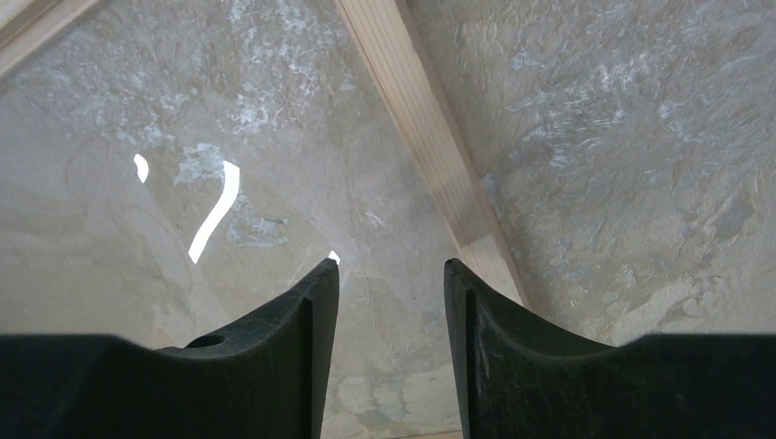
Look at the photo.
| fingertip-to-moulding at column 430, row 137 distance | 0.05 m. |
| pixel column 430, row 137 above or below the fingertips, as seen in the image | Above. |
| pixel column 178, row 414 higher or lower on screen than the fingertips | Lower. |
